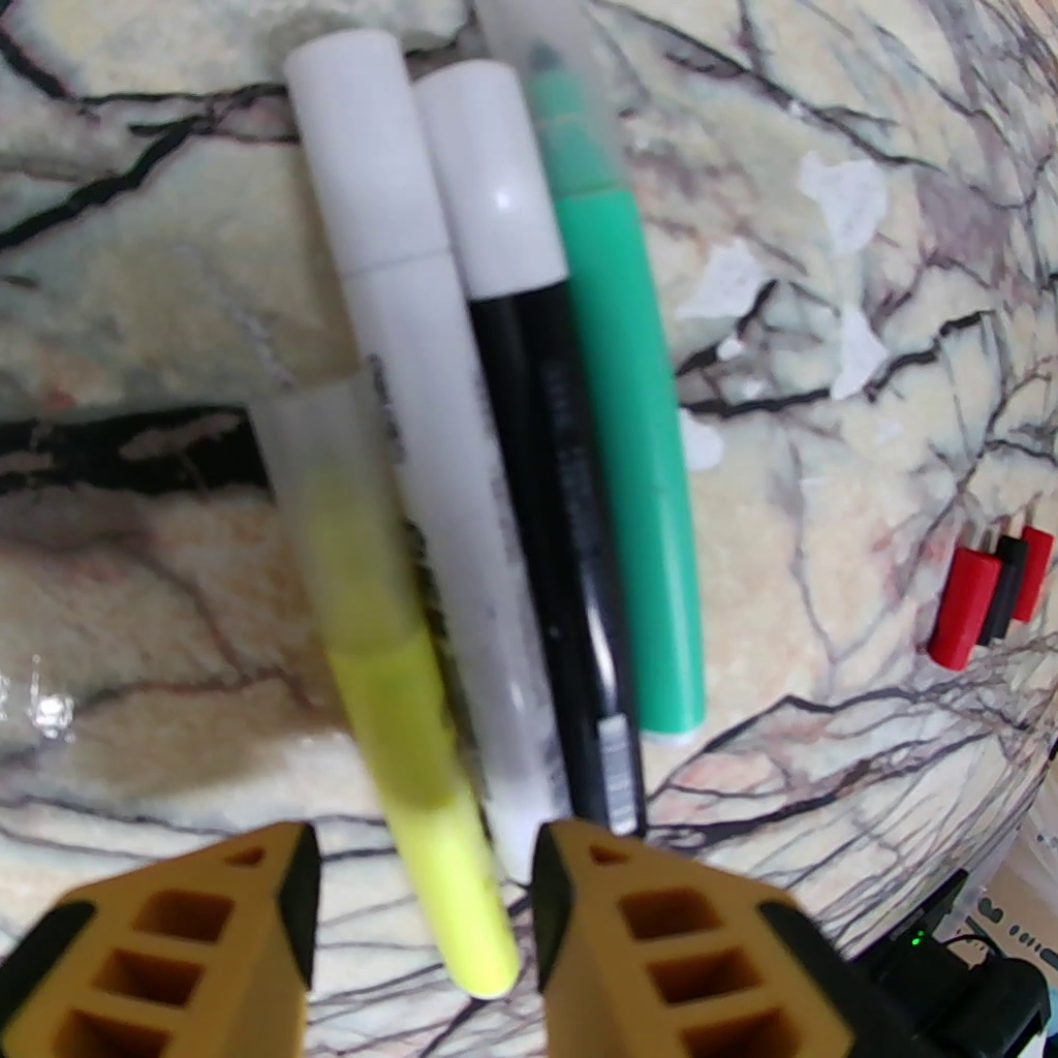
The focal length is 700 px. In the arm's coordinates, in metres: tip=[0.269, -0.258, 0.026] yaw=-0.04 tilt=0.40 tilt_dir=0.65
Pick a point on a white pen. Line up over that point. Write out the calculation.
White pen: at (348, 83)
Spot straight below the gripper: (379, 798)
Gap right in the image ~ -0.006 m
Gap up in the image ~ 0.098 m
Image right, in the arm's axes = (cos(yaw), sin(yaw)) = (cos(-0.04), sin(-0.04)) = (0.999, -0.040)
Image up, in the arm's axes = (-sin(yaw), cos(yaw)) = (0.040, 0.999)
Move = gap right * image right + gap up * image up = -0.006 * (0.999, -0.040) + 0.098 * (0.040, 0.999) = (-0.002, 0.098) m
Goal = tip + move = (0.269, -0.258) + (-0.002, 0.098) = (0.267, -0.160) m
Length of the move = sqrt((-0.002)**2 + 0.098**2) = 0.098 m
Already lined up (within 0.02 m)? 0.098 >= 0.02, so no
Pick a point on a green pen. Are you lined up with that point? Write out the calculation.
Green pen: at (541, 38)
Spot straight below the gripper: (379, 798)
Gap right in the image ~ 0.024 m
Gap up in the image ~ 0.115 m
Image right, in the arm's axes = (cos(yaw), sin(yaw)) = (cos(-0.04), sin(-0.04)) = (0.999, -0.040)
Image up, in the arm's axes = (-sin(yaw), cos(yaw)) = (0.040, 0.999)
Move = gap right * image right + gap up * image up = 0.024 * (0.999, -0.040) + 0.115 * (0.040, 0.999) = (0.029, 0.114) m
Goal = tip + move = (0.269, -0.258) + (0.029, 0.114) = (0.298, -0.144) m
Length of the move = sqrt(0.029**2 + 0.114**2) = 0.118 m
Lined up (within 0.02 m)? 0.118 >= 0.02, so no
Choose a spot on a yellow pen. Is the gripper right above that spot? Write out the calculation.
Yellow pen: at (320, 435)
Spot straight below the gripper: (379, 798)
Gap right in the image ~ -0.007 m
Gap up in the image ~ 0.055 m
Image right, in the arm's axes = (cos(yaw), sin(yaw)) = (cos(-0.04), sin(-0.04)) = (0.999, -0.040)
Image up, in the arm's axes = (-sin(yaw), cos(yaw)) = (0.040, 0.999)
Move = gap right * image right + gap up * image up = -0.007 * (0.999, -0.040) + 0.055 * (0.040, 0.999) = (-0.005, 0.055) m
Goal = tip + move = (0.269, -0.258) + (-0.005, 0.055) = (0.264, -0.203) m
Length of the move = sqrt((-0.005)**2 + 0.055**2) = 0.055 m
Lined up (within 0.02 m)? 0.055 >= 0.02, so no
